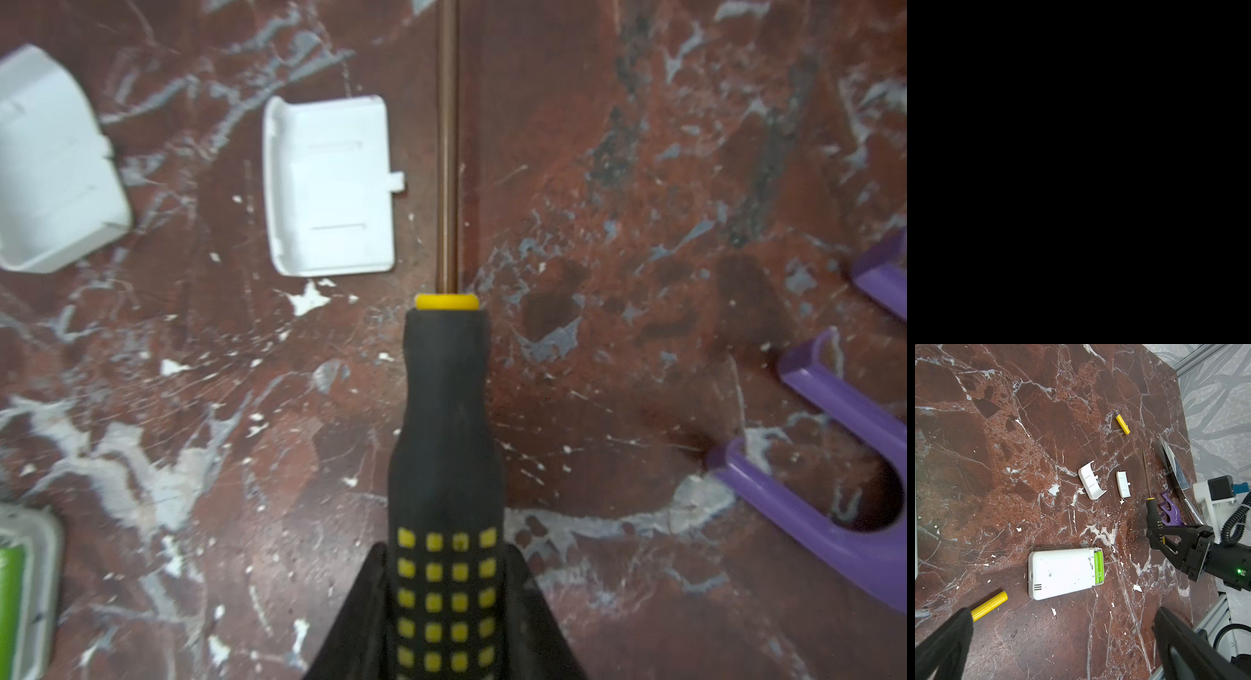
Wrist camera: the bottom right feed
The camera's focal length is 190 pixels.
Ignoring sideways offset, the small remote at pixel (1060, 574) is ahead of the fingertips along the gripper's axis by 4.8 in.
